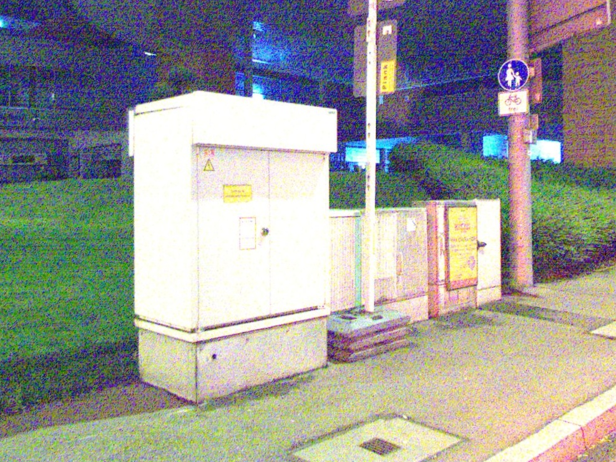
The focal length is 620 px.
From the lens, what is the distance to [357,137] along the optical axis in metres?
52.6

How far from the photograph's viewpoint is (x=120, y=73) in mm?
51509

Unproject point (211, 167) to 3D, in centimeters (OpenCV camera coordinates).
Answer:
(-62, -39, 389)

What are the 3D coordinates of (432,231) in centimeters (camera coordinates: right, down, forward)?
(132, 0, 674)

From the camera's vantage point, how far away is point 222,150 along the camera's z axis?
3.99 meters

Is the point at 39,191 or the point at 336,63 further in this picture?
the point at 336,63

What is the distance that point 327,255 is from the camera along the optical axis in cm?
534

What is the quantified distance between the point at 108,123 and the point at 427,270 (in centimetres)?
4882

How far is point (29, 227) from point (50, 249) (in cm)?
130

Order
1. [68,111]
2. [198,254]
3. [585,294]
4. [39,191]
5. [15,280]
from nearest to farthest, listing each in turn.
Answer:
[198,254]
[15,280]
[585,294]
[39,191]
[68,111]

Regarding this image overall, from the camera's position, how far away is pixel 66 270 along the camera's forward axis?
6.34m

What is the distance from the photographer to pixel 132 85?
172 ft

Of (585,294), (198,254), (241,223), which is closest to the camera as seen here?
(198,254)

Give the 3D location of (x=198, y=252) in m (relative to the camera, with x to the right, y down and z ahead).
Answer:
(-0.69, 0.13, 3.85)

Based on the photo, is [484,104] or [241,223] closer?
[241,223]

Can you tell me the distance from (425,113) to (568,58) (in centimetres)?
2163

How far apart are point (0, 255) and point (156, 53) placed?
4463cm

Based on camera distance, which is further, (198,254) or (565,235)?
(565,235)

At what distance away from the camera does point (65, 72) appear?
57.6m

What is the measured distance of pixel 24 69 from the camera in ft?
173

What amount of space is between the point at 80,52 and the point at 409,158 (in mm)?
40317

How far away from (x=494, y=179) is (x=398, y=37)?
7390mm

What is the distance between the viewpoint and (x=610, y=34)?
25349 millimetres
